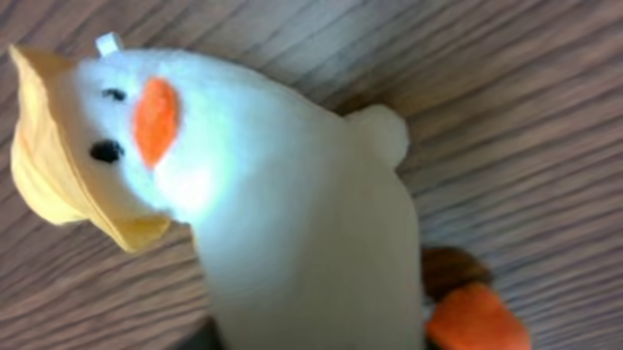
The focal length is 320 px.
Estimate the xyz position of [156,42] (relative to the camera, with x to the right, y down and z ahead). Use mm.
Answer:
(-54, -47, 111)

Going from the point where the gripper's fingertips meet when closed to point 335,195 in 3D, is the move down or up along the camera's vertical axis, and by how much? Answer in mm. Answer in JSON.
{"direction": "up", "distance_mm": 31}

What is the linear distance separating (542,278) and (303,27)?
4.98 inches

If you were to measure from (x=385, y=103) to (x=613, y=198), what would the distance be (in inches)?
3.30

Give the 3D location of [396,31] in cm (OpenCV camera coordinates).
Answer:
(2.8, -4.5, 10.0)

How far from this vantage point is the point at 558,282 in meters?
0.118

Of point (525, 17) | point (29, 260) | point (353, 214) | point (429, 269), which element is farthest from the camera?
point (29, 260)

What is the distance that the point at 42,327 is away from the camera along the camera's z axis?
0.160 meters

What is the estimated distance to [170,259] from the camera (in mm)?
137

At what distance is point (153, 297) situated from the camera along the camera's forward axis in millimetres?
145

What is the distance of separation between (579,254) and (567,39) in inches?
2.96

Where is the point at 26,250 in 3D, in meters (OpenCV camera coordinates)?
(-0.132, 0.036, 0.146)

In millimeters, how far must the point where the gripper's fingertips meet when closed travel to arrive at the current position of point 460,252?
63

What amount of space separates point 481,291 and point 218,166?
4.31 inches

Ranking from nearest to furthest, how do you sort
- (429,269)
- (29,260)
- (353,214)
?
1. (353,214)
2. (429,269)
3. (29,260)

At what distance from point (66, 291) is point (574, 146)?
0.220 meters

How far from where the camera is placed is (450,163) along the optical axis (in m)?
0.110

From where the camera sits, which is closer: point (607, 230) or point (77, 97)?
point (77, 97)

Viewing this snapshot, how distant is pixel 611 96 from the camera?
0.098 metres

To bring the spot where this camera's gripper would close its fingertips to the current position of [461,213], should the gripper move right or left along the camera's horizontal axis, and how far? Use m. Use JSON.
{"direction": "right", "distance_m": 0.056}

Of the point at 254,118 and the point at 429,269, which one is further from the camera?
the point at 429,269

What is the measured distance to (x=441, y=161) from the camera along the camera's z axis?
110 millimetres

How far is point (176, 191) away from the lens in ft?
0.200

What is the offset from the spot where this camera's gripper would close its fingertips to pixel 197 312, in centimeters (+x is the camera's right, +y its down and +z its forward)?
(-5.1, 2.9, 4.9)

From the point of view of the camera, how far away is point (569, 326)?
122 mm

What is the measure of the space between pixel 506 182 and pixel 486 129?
0.021m

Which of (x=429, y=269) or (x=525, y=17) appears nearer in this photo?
(x=525, y=17)
